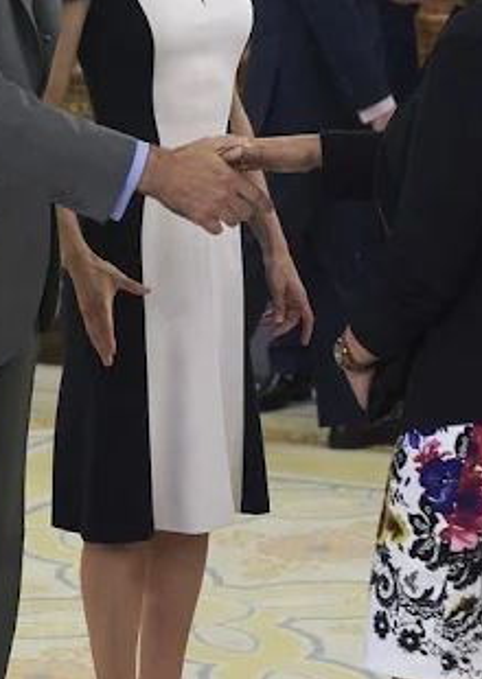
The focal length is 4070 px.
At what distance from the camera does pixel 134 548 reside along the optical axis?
22.9 ft

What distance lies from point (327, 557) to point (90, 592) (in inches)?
123

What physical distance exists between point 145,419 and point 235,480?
0.96 ft

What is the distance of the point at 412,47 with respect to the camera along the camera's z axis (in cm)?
1340

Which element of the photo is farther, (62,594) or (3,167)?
(62,594)

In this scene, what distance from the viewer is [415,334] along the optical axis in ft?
17.3

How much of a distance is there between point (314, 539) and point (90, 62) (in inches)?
142

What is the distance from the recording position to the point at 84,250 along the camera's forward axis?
6.68m

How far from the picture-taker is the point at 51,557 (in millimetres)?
10094

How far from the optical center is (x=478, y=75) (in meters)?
5.01

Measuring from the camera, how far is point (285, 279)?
7.13 metres

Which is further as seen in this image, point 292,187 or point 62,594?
point 292,187

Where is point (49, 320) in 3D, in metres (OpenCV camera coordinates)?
(-0.30, -0.03, 6.45)

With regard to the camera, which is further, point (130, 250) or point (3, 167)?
point (130, 250)

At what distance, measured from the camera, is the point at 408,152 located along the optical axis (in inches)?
204

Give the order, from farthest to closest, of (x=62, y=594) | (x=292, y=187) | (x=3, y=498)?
(x=292, y=187), (x=62, y=594), (x=3, y=498)

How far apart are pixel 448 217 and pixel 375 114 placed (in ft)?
22.2

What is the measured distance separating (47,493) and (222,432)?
164 inches

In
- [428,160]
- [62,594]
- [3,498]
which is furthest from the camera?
[62,594]

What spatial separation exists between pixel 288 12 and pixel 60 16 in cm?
564

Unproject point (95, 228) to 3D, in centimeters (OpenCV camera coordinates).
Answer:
(-25, -19, 689)

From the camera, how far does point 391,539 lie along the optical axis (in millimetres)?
5315

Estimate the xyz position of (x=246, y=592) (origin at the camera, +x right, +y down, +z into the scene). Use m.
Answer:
(0.01, 0.60, 9.61)
